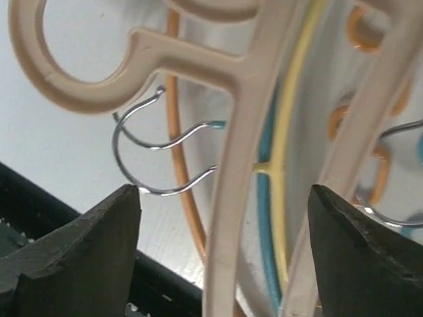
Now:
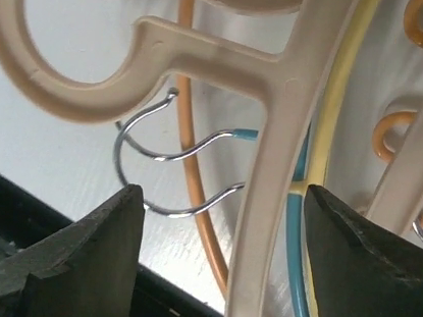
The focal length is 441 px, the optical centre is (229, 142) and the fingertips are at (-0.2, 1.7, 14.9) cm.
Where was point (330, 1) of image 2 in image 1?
[278, 13]
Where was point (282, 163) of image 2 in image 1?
[247, 145]
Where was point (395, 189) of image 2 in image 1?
[339, 163]
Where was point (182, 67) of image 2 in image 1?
[167, 67]
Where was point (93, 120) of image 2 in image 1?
[95, 112]
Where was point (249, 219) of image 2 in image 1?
[222, 194]
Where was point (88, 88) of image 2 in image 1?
[92, 86]
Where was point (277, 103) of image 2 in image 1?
[242, 94]
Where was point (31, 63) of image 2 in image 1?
[46, 67]
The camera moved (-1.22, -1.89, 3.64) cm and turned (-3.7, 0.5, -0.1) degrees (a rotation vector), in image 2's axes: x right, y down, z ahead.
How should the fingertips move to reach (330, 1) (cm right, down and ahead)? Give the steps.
In image 1: (278, 13)
Lens distortion: small
With the camera's turn undone = (278, 13) rotated by (3.7, -0.5, 0.1) degrees = (275, -18)
Disparity in x = 275 − 330 = -55 px
Pixels from centre = 275 − 229 = 46 px
Depth = (focal length × move right − pixels from centre × move ahead) / disparity = (441 × (-1.22) − 46 × 3.64) / (-55) = (-538.02 − 167.44) / (-55) = -705.46 / (-55) = 12.8 cm
Right of the camera = (x − centre x) × depth / focal length = (330 − 229) × 12.8 / 441 = 2.9 cm
Down from the camera = (y − centre y) × depth / focal length = (1 − 142) × 12.8 / 441 = -4.1 cm
From the fingertips = (right, down, depth) − fingertips = (2.9, -4.1, 12.8) − (-0.2, 1.7, 14.9) = (3.1, -5.8, -2.1) cm
Between the fingers? no
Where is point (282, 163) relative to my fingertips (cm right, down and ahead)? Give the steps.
In image 1: (247, 145)
Lens distortion: small
With the camera's turn undone = (247, 145) rotated by (3.7, -0.5, 0.1) degrees = (243, 117)
Disparity in y = 117 − 163 = -46 px
Pixels from centre = 117 − 142 = -25 px
Depth = (focal length × move down − pixels from centre × move ahead) / disparity = (441 × (-1.89) − (-25) × 3.64) / (-46) = (-833.49 − (-91)) / (-46) = -742.49 / (-46) = 16.1 cm
Right of the camera = (x − centre x) × depth / focal length = (282 − 229) × 16.1 / 441 = 1.9 cm
Down from the camera = (y − centre y) × depth / focal length = (163 − 142) × 16.1 / 441 = 0.8 cm
From the fingertips = (right, down, depth) − fingertips = (1.9, 0.8, 16.1) − (-0.2, 1.7, 14.9) = (2.1, -0.9, 1.2) cm
Between the fingers? maybe
